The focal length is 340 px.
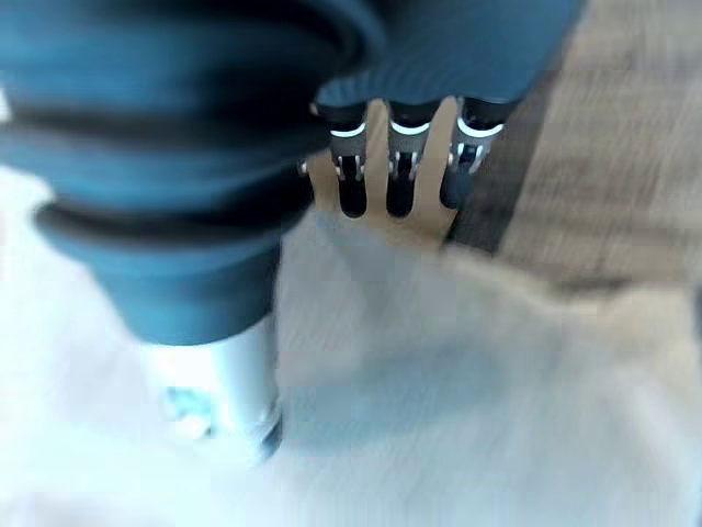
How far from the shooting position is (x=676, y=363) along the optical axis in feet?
0.503

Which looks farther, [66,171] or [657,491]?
[657,491]

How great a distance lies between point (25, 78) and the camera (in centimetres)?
4.2

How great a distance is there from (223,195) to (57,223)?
2.4 cm

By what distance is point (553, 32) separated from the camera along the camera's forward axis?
0.066 meters

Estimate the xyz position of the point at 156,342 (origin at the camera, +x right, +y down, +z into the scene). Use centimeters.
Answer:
(-3.0, 1.1, 5.8)

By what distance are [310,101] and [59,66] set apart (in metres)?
0.035

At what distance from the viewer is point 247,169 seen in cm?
5.0

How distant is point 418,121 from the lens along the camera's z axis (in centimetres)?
12.8

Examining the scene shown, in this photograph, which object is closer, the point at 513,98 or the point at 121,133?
the point at 121,133

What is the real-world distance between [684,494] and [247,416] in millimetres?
166

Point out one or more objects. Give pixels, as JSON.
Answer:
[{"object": "cushion", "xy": [460, 372]}]

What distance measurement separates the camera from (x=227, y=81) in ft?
0.147

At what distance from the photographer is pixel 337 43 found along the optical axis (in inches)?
2.29

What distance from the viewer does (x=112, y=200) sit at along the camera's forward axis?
0.159 feet

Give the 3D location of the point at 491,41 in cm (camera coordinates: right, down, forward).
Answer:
(3.0, -4.5, 6.6)

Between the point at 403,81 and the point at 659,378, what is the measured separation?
0.169 meters

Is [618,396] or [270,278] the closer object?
[270,278]
